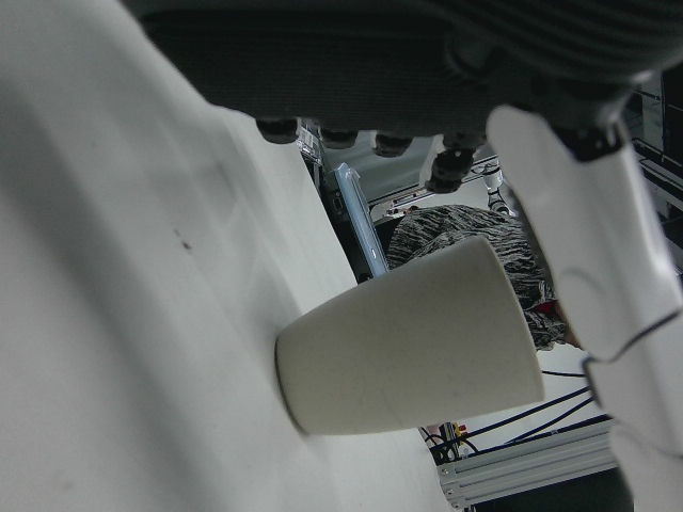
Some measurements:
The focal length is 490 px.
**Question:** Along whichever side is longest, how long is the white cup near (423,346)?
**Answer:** Estimated 10.6cm.

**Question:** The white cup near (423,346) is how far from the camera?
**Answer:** Maybe 19.7cm.

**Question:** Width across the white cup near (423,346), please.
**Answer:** I'd put it at 6.6cm.

